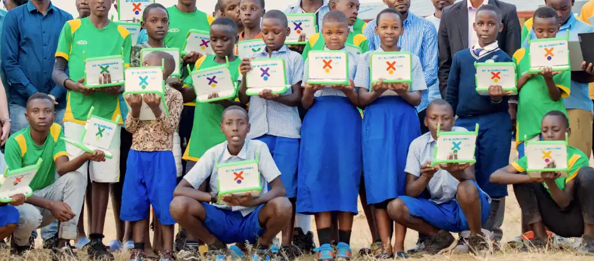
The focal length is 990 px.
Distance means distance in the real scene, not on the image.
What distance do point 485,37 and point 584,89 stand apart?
36.4 inches

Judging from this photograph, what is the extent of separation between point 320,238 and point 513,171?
147 cm

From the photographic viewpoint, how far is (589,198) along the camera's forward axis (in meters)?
7.15

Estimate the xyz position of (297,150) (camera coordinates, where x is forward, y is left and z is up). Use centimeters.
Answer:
(739, 0, -15)

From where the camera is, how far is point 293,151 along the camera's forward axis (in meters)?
7.35

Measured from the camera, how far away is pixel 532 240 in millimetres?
7320

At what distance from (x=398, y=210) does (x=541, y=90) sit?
1.42m

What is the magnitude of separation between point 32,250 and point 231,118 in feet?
6.33

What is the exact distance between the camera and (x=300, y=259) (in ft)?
24.0

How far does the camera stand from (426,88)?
24.5 ft

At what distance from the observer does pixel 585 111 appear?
761 cm

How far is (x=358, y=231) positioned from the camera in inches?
415

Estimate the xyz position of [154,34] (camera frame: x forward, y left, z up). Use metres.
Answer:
(7.68, 1.10, 0.74)

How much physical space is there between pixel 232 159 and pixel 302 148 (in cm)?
57

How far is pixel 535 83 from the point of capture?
735cm

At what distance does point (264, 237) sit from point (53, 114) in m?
1.87

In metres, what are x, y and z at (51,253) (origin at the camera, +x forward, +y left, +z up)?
(7.34, 1.79, -0.90)

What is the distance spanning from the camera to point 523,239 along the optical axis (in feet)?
23.9
